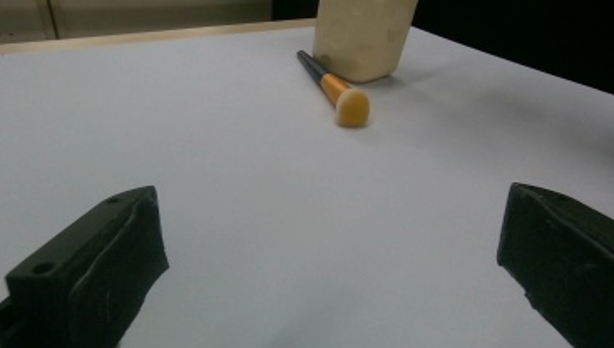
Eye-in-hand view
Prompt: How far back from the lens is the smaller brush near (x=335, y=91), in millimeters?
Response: 336

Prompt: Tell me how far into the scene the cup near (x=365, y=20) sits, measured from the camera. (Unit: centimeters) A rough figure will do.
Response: 35

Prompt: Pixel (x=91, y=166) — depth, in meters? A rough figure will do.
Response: 0.22

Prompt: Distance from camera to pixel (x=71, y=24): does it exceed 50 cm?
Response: yes

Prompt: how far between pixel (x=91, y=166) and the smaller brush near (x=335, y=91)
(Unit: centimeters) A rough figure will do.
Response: 21

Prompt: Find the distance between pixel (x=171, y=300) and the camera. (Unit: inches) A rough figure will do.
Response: 6

